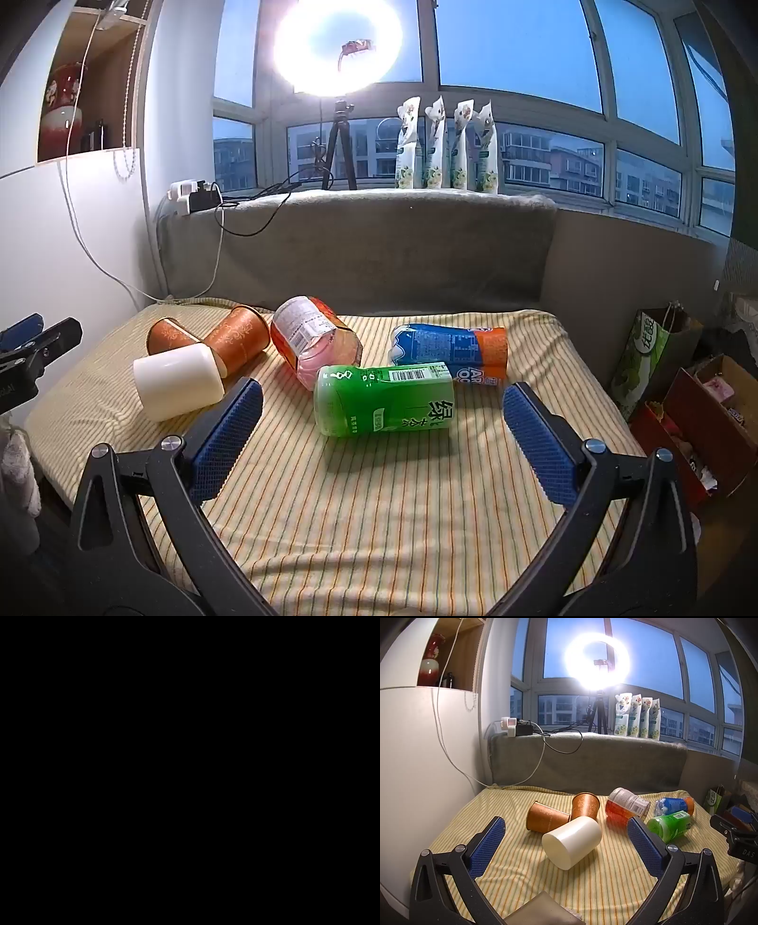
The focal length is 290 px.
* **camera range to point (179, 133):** 57.1 cm
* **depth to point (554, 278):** 47.2 cm
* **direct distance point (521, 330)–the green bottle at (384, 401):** 26.3 cm
